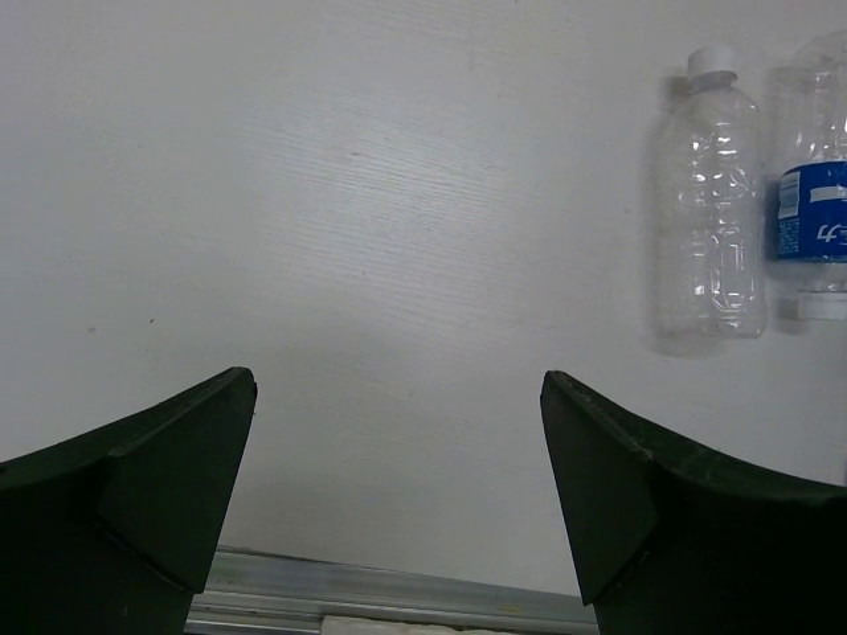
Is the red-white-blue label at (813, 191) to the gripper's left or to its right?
right
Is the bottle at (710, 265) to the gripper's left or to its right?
right
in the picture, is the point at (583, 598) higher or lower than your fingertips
lower
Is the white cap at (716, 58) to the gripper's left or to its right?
right
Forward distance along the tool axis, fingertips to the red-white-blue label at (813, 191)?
~9.0 inches
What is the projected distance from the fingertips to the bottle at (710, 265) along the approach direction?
~8.5 inches
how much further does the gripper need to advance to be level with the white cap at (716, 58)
~11.7 inches
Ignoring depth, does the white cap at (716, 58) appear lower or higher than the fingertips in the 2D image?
higher
